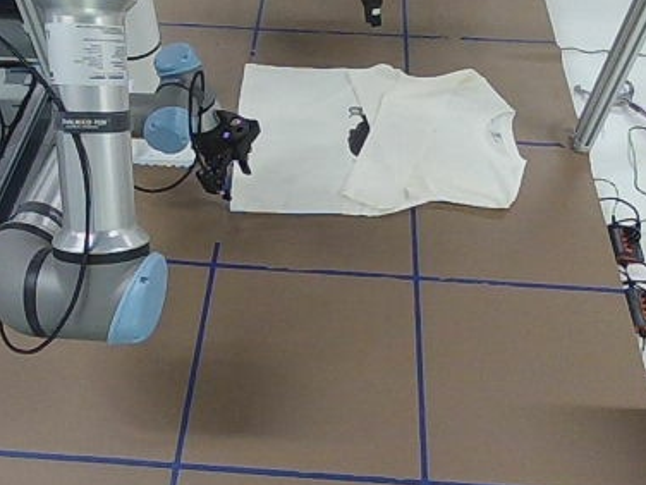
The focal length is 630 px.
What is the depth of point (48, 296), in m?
0.76
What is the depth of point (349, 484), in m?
1.01
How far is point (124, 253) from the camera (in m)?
0.74
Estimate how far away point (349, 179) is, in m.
1.39
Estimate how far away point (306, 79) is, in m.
1.58
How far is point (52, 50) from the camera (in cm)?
68.0
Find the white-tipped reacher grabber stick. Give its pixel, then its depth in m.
(627, 93), 1.696 m
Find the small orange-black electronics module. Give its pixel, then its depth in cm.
(626, 241), 138.2 cm
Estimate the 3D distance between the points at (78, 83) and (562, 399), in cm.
90.1
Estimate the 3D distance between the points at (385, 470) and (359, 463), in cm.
4.2
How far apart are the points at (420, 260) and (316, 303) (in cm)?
23.1
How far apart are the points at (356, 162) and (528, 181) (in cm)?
37.8
